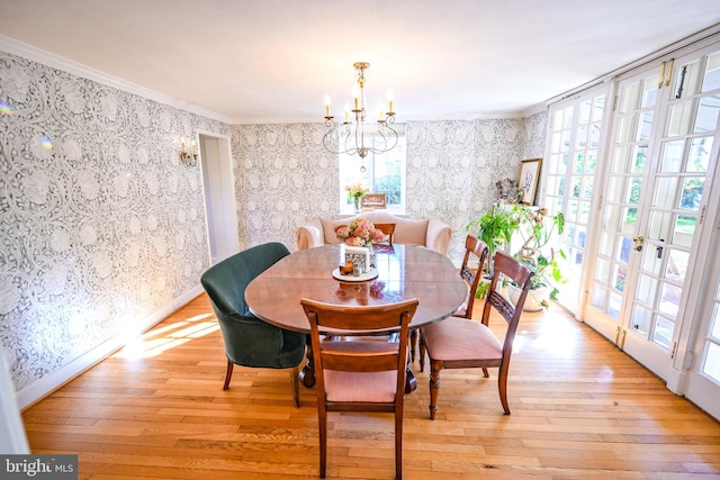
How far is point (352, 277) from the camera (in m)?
2.043
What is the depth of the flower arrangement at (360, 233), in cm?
216.2
